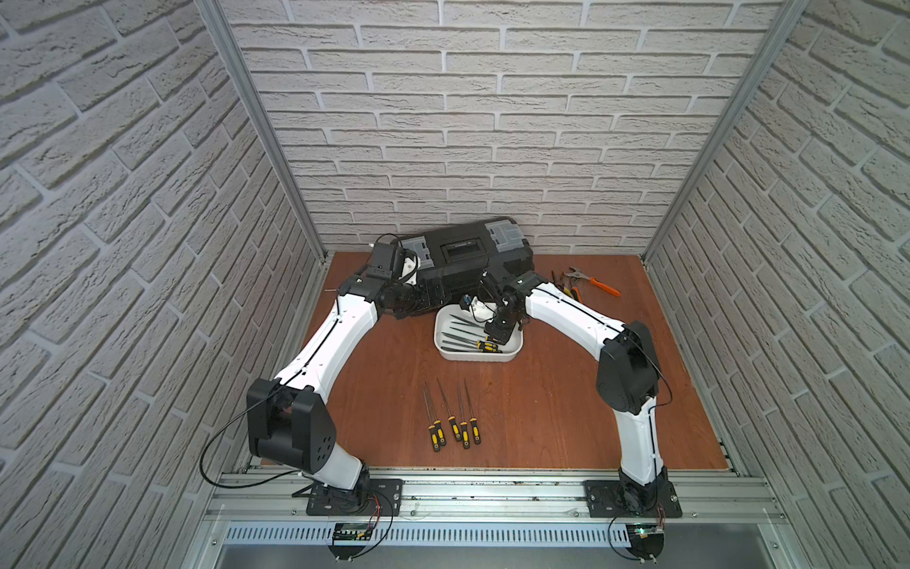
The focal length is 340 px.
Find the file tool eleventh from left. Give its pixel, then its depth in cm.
(485, 348), 97.0 cm
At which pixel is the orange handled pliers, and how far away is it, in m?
(574, 274), 1.166 m
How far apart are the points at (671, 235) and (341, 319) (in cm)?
109.8
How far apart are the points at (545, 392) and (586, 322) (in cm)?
39.5
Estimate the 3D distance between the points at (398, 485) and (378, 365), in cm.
31.2
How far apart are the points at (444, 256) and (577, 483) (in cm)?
65.4
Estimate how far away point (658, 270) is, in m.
1.227
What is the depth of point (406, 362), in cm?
96.7
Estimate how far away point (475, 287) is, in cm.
100.6
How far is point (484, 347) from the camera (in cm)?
97.0
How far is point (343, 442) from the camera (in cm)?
83.0
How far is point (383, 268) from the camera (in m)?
0.649
